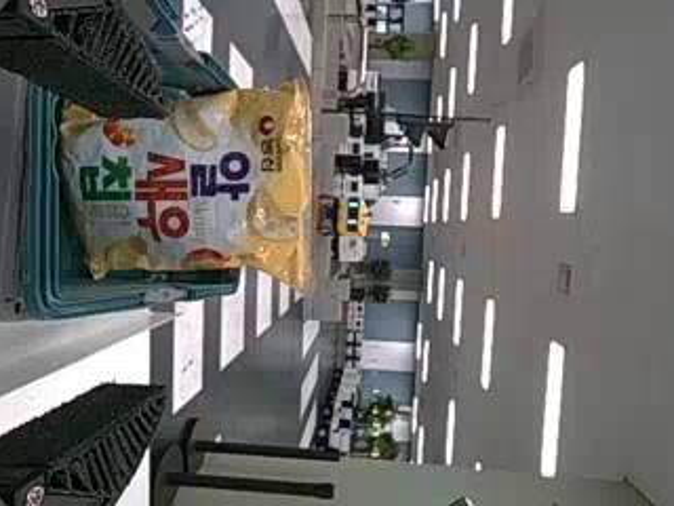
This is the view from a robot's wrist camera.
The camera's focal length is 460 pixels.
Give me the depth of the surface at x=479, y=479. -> Roughly 281.2 cm.
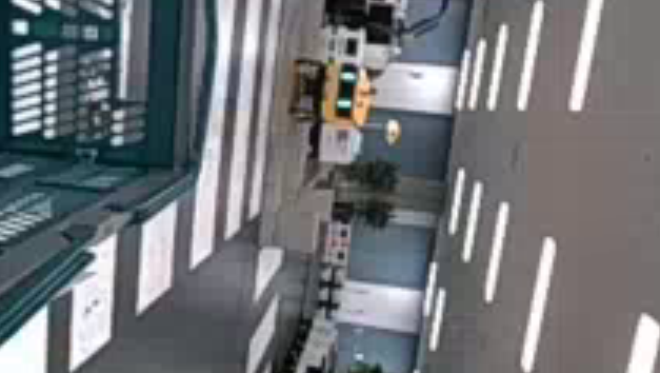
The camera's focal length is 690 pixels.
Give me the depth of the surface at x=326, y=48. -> Roughly 894.0 cm.
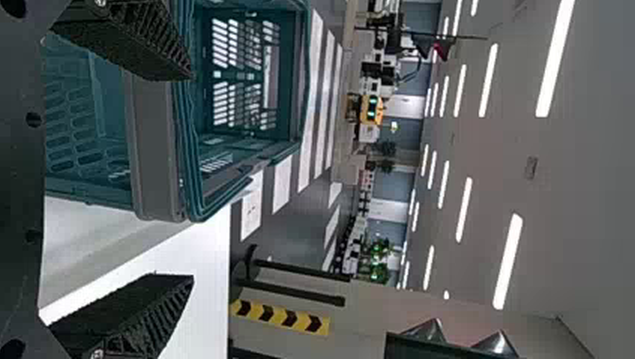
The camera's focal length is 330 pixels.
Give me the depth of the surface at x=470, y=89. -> Roughly 699.5 cm.
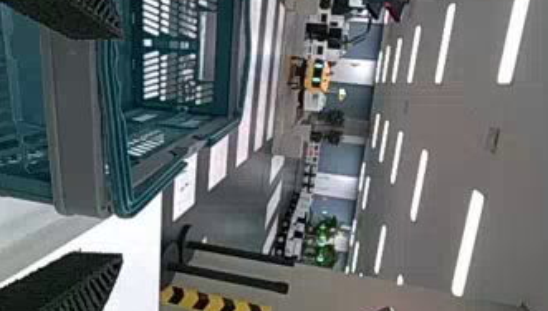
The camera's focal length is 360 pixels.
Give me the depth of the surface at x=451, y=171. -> Roughly 491.5 cm.
